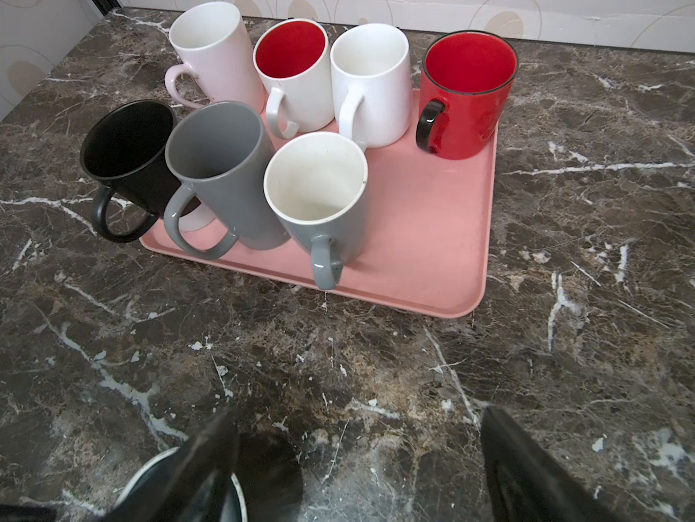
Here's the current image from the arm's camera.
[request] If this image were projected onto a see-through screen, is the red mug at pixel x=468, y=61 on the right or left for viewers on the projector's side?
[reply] Right
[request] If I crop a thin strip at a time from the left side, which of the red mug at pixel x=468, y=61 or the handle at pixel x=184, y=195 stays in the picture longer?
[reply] The red mug
